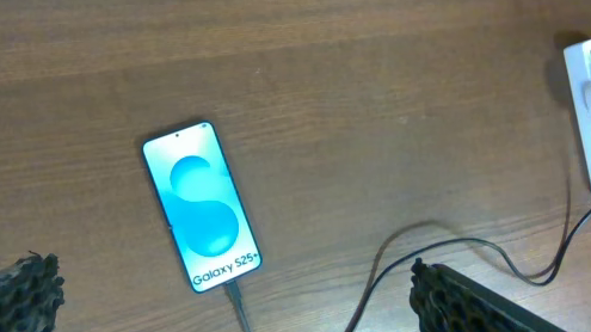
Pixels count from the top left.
**Question:** is the phone at (197, 192) narrow enough for a gripper opening of 0.03 metres? Write 1 for yes and 0 for no.
**Answer:** 0

**Question:** Move the phone at (197, 192), not the camera: which way, horizontally, gets it centred in the image?
**Answer:** Right.

